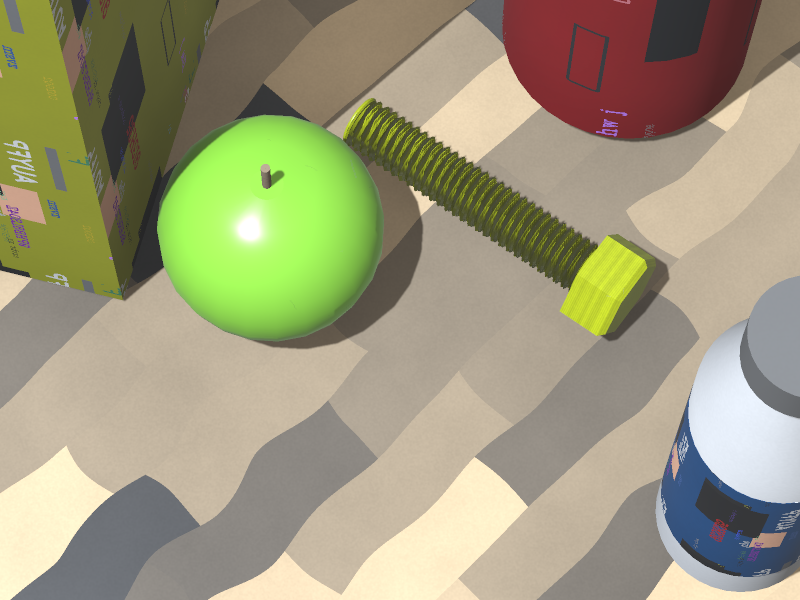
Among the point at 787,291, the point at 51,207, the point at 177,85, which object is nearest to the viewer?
the point at 787,291

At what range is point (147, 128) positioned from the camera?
2.280 feet

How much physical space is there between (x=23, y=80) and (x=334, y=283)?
116 mm

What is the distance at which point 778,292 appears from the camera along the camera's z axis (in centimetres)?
57.8

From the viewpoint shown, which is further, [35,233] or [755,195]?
[755,195]

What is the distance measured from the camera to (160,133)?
2.344 ft

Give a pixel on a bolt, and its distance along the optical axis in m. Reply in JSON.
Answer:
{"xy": [508, 219], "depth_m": 0.710}

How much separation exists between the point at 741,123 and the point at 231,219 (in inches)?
6.44

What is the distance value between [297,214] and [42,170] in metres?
0.068

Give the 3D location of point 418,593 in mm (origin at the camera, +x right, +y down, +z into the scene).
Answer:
(5, 79, 689)

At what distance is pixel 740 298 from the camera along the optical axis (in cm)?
72.2

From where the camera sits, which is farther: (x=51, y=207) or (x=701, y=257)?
(x=701, y=257)

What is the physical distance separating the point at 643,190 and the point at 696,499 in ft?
0.402

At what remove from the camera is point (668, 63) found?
691mm

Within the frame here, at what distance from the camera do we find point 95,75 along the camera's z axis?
0.618 metres

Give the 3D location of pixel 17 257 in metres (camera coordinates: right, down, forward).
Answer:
(-0.106, -0.012, 0.708)

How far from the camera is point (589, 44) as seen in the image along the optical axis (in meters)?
0.688

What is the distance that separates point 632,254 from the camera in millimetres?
699
